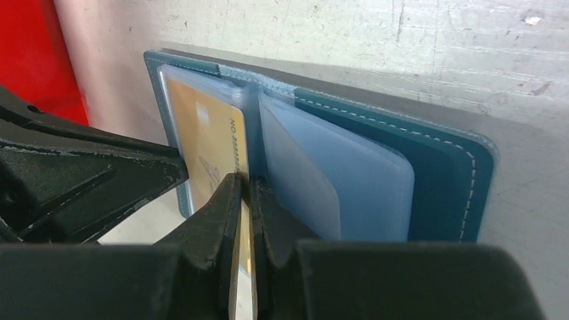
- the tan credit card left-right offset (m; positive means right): -0.015
